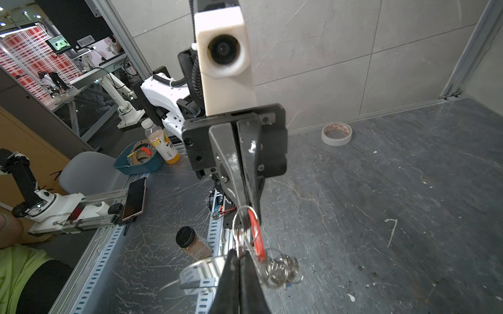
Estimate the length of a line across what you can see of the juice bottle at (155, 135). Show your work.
Real span ≈ 19.7 cm
Opposite edges: (144, 120), (175, 161)
Span in the image = √((175 − 144)² + (161 − 120)²) = 51 px
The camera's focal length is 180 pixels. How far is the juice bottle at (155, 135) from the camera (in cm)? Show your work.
Distance from the camera = focal length × real span / span in the image = 180 × 19.7 / 51 = 69.5 cm
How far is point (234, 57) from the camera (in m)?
0.125
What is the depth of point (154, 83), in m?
0.407
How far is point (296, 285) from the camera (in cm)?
37.4
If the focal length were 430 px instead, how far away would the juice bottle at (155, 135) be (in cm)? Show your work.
Distance from the camera = focal length × real span / span in the image = 430 × 19.7 / 51 = 166.1 cm
